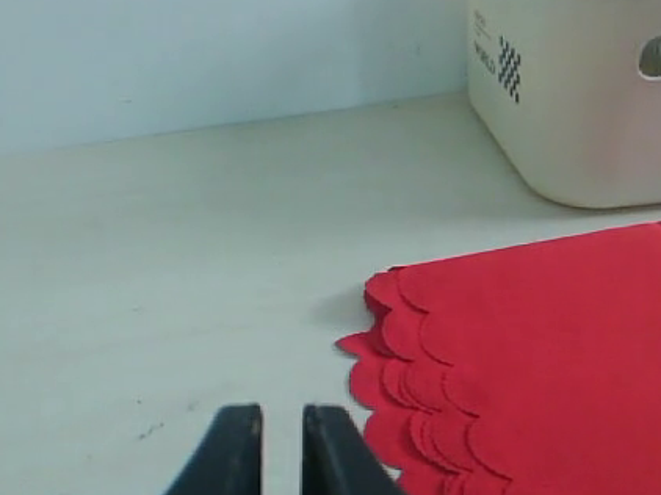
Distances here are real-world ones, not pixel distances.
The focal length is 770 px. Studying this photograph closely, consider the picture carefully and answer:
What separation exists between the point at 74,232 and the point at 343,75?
0.284 meters

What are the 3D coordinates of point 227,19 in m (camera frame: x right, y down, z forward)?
(-0.086, -0.191, 0.644)

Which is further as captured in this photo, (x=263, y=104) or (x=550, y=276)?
(x=263, y=104)

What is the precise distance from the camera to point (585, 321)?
1.349 ft

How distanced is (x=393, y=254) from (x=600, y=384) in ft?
0.527

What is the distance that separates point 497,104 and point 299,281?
0.246 metres

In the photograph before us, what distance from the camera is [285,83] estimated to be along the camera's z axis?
0.686 meters

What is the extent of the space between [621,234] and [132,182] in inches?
14.10

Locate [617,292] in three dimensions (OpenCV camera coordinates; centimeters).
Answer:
(15.5, 2.4, 43.1)

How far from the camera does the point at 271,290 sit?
1.532 ft

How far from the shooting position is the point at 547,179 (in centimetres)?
55.1

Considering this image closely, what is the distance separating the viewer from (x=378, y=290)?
445 millimetres

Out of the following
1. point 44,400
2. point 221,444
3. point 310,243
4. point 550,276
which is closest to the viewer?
point 221,444

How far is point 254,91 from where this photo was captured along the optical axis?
684mm

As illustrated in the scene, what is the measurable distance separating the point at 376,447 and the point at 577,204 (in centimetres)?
26.5

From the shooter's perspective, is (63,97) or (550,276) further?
(63,97)

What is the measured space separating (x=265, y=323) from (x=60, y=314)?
0.129 m

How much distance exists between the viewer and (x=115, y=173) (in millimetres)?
625

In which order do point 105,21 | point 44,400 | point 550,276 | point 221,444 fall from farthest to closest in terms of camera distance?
1. point 105,21
2. point 550,276
3. point 44,400
4. point 221,444

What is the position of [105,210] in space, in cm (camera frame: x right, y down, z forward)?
(-16.8, -2.8, 56.9)

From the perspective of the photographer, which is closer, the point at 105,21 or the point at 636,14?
the point at 636,14

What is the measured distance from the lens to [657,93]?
19.05 inches

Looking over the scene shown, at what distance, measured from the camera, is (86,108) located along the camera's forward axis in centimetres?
66.2
